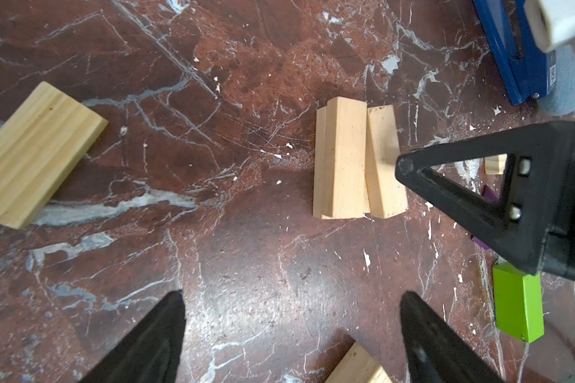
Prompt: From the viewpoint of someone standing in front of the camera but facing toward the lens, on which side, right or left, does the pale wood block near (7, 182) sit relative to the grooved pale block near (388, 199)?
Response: right

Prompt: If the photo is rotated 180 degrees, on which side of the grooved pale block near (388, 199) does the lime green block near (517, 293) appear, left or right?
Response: left

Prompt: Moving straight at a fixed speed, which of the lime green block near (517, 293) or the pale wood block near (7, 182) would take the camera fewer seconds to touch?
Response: the pale wood block

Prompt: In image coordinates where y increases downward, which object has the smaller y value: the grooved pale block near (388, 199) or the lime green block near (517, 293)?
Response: the grooved pale block

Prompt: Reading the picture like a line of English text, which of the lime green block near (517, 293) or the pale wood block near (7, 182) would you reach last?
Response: the lime green block

